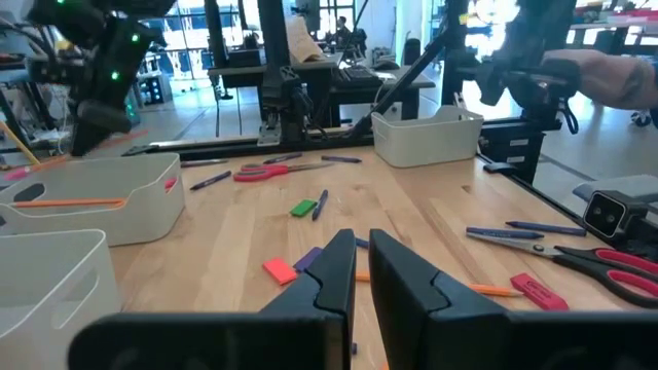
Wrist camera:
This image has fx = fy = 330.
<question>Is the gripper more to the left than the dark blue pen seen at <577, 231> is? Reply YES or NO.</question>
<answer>YES</answer>
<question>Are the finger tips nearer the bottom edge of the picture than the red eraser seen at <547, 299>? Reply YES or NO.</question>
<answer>NO.</answer>
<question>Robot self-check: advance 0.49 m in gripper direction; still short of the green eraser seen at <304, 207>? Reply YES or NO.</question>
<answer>NO</answer>
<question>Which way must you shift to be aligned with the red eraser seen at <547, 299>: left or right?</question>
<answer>Going by the photo, right.</answer>
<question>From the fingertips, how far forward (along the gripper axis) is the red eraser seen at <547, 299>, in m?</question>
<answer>The red eraser seen at <547, 299>: 0.156 m.</answer>
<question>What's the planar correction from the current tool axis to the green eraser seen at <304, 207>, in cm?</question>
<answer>The in-plane displacement from the gripper axis to the green eraser seen at <304, 207> amounts to 5.1 cm to the left and 14.1 cm down.</answer>
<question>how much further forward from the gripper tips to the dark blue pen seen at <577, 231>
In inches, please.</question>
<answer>About 10.4 in.</answer>
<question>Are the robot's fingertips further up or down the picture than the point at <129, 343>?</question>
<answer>The robot's fingertips are further up in the picture.</answer>
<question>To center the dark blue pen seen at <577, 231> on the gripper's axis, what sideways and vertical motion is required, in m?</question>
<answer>Shift 0.290 m to the right and 0.133 m down.</answer>
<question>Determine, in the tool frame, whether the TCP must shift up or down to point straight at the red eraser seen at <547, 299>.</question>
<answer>To aim directly at the red eraser seen at <547, 299>, the end effector must shift, in its own frame, down.</answer>
